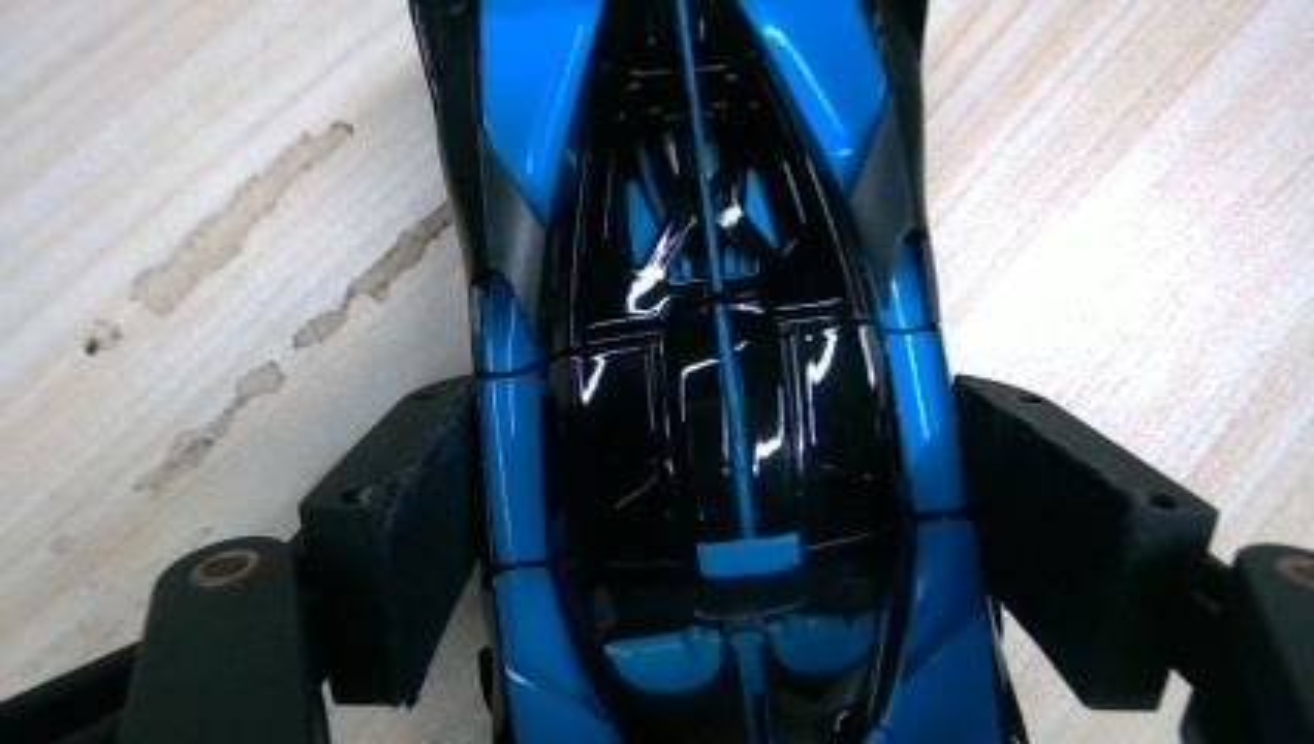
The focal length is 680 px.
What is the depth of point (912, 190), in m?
0.076
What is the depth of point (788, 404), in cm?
7.2
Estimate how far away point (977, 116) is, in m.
0.120
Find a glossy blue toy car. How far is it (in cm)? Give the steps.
Location: (736, 596)
Edges: (482, 395), (941, 345)
Size in the image = √((941 − 482)² + (395 − 345)²) = 462 px
Actual size ≈ 5.2 cm
Depth = focal length × actual size / size in the image = 680 × 5.2 / 462 = 7.7 cm
